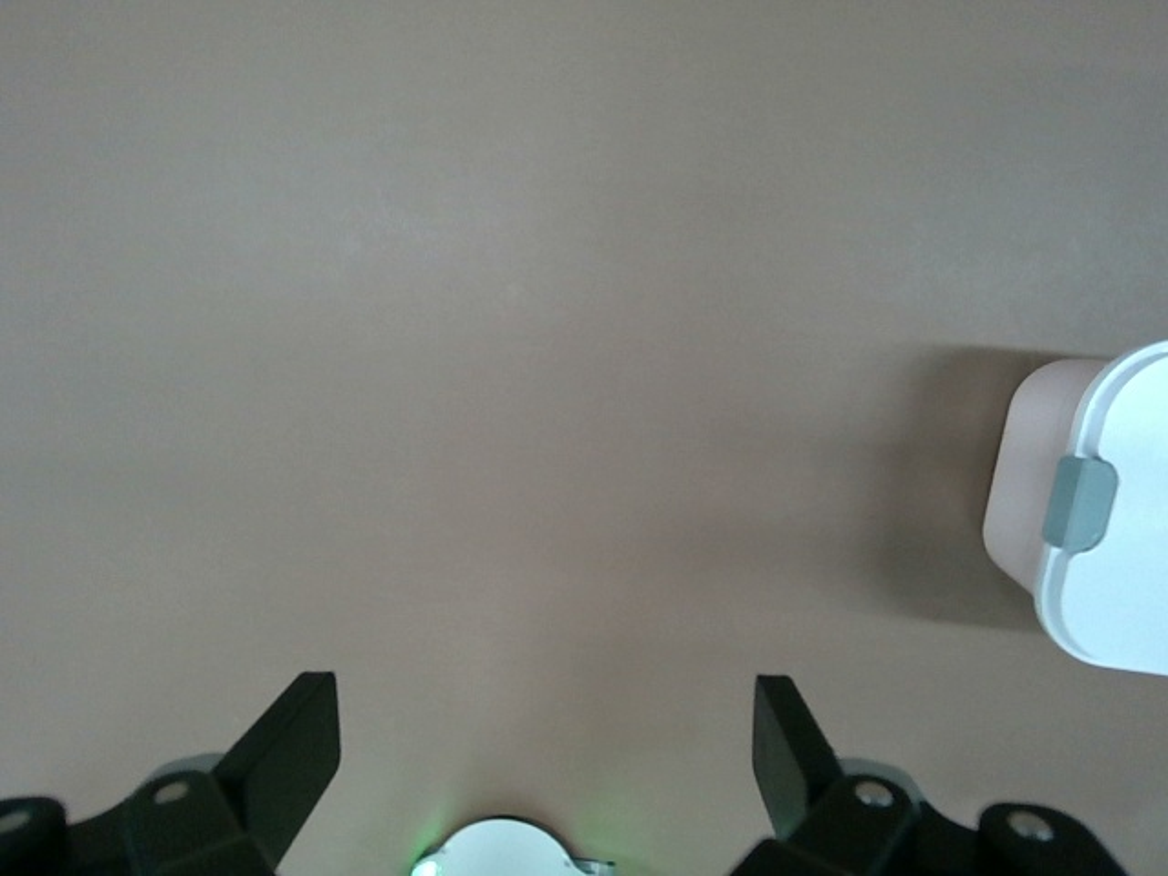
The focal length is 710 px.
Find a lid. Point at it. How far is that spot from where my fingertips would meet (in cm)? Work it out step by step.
Where the fingertips would meet: at (545, 713), depth ≈ 16.4 cm
Lid: at (1101, 594), depth ≈ 49.6 cm
Ahead = object depth - fingertip depth = 49.6 - 16.4 = 33.2 cm
Right of the fingertips ≈ 37.3 cm
Down from the fingertips ≈ 4.3 cm
Total distance = sqrt(ahead^2 + right^2 + down^2) = sqrt(33.2^2 + 37.3^2 + 4.3^2) = 50.1 cm
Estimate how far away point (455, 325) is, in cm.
63.0
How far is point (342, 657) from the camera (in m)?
0.693
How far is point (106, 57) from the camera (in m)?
0.597
